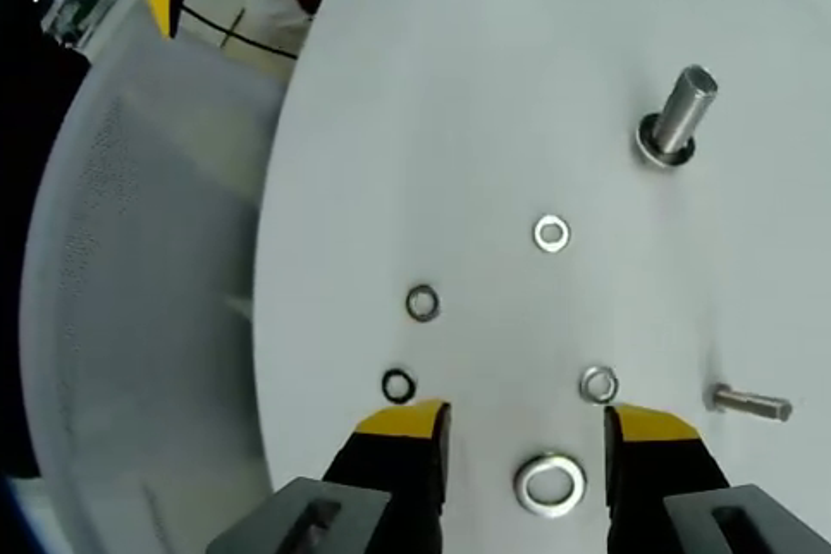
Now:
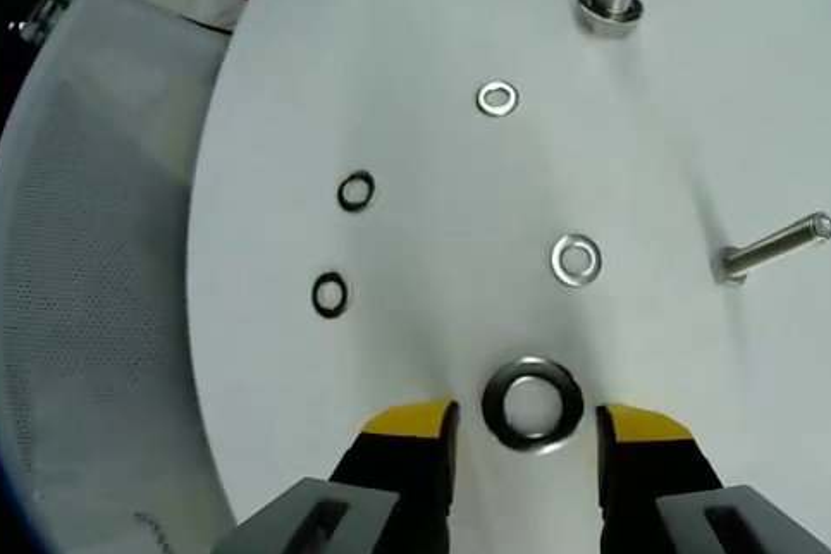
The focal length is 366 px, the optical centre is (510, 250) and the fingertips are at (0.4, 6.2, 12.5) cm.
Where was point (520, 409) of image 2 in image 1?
[540, 486]
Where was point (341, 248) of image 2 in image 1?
[408, 351]
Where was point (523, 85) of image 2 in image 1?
[575, 219]
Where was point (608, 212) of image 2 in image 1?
[630, 348]
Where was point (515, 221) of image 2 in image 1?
[554, 349]
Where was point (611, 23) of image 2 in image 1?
[663, 165]
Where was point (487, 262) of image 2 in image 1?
[529, 380]
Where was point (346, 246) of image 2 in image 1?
[412, 350]
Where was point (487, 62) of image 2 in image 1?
[543, 190]
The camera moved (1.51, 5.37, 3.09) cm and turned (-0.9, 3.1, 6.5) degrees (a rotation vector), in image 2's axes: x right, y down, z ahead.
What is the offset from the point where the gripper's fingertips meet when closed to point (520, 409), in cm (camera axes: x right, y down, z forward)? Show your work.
Match in image 1: (540, 486)
Lens distortion: too large to triangulate
Depth by eye ≈ 12.2 cm
Right of the camera ≈ 0.3 cm
Down from the camera ≈ 5.7 cm
Offset = (right, down, depth) − fingertips = (0.3, 5.7, 12.2) − (0.4, 6.2, 12.5) = (-0.1, -0.5, -0.3) cm
Is that point where the fingertips would close? yes
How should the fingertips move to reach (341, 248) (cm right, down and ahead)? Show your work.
Match in image 1: (408, 351)
Lens distortion: small
Without the rotation = (408, 351) rotated by (0.9, -3.1, -6.5) degrees = (399, 359)
Parallax in y = 359 − 248 = 111 px
Pixels from centre = 359 − 250 = 109 px
Depth = (focal length × move down − pixels from centre × move ahead) ÷ parallax = (366 × 5.37 − 109 × 3.09) ÷ 111 = (1965.42 − 336.81) ÷ 111 = 1628.61 ÷ 111 = 14.7 cm
Right of the camera ≈ -7.3 cm
Down from the camera ≈ -0.1 cm
Offset = (right, down, depth) − fingertips = (-7.3, -0.1, 14.7) − (0.4, 6.2, 12.5) = (-7.7, -6.3, 2.2) cm
Is that point where the fingertips would close? no
